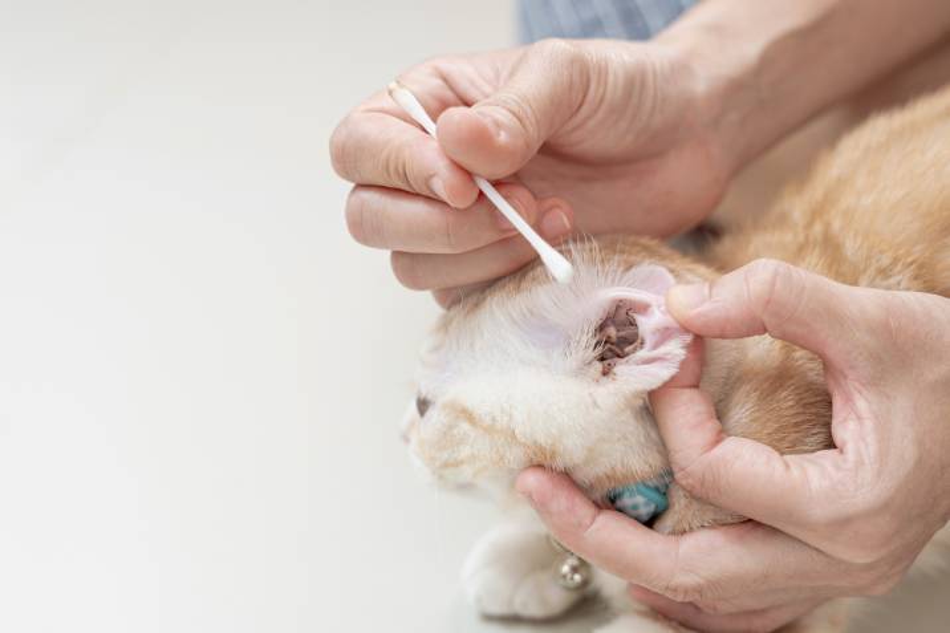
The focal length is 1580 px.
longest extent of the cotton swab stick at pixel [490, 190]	7 cm
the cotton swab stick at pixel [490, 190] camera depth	43 cm
